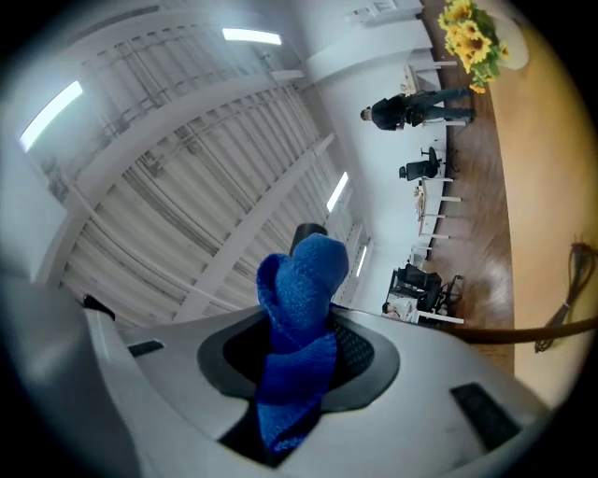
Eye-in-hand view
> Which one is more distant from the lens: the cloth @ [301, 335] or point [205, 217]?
point [205, 217]
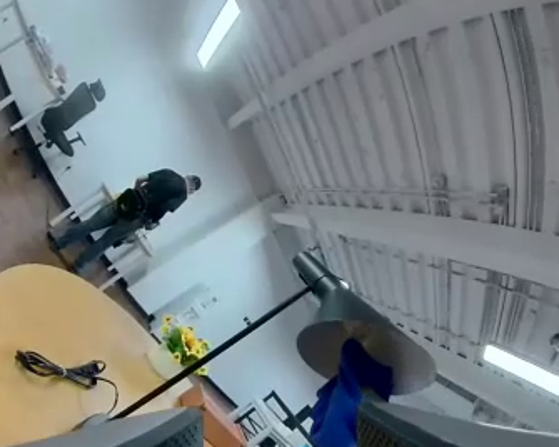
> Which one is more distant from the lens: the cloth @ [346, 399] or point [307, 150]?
point [307, 150]
